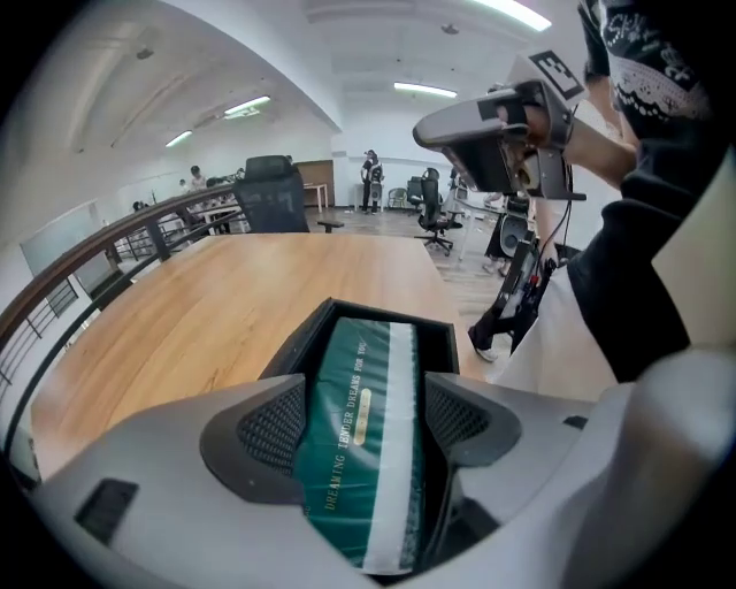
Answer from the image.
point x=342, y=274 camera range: 38 cm
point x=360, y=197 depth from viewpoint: 457 cm
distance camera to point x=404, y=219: 408 cm
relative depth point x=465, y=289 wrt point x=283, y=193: 74 cm
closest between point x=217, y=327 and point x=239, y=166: point x=217, y=327
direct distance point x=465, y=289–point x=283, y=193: 194 cm
